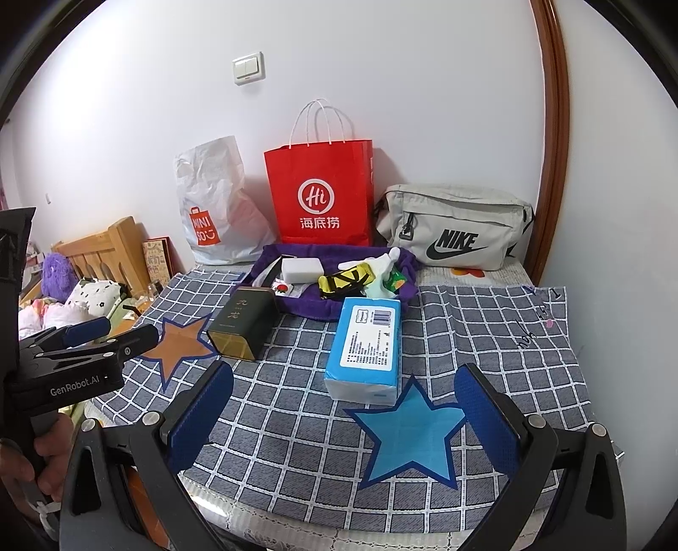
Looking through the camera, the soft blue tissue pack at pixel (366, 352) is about 32.8 centimetres away.
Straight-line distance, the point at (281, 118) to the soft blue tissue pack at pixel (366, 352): 61.1 centimetres.
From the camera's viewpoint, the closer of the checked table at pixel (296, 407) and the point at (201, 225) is the checked table at pixel (296, 407).
